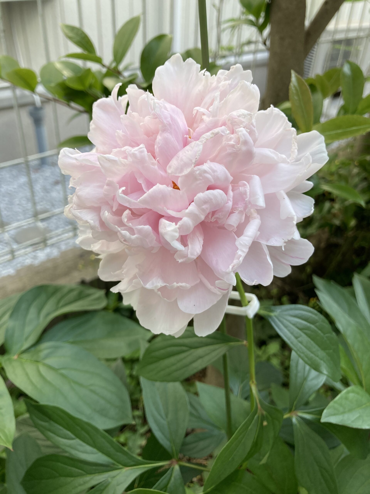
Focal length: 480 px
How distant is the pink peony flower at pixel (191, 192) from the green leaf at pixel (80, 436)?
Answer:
Just about 187 millimeters.
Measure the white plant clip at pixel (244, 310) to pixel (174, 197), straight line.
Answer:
My estimate is 101 millimeters.
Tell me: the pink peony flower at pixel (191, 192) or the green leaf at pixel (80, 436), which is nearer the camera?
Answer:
It looks like the pink peony flower is nearer.
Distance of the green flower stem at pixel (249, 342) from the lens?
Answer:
It's roughly 318 millimeters from the lens.
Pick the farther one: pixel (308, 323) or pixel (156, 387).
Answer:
Pixel (156, 387) is further away.
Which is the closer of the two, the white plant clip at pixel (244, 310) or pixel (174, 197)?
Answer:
That's pixel (174, 197).
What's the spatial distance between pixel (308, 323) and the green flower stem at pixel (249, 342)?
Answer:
41 millimeters or so.
